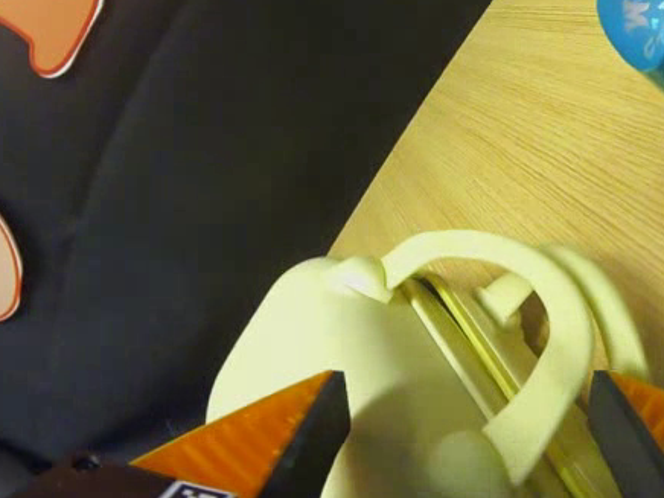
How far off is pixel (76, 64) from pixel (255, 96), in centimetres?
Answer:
21.6 cm.
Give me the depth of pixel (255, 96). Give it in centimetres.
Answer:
52.6 cm.
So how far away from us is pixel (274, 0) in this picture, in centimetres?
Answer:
46.2 cm.
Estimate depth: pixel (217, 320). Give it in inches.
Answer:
27.1 in.
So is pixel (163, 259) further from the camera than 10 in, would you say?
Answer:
Yes.
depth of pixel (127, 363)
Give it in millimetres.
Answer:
698 mm.
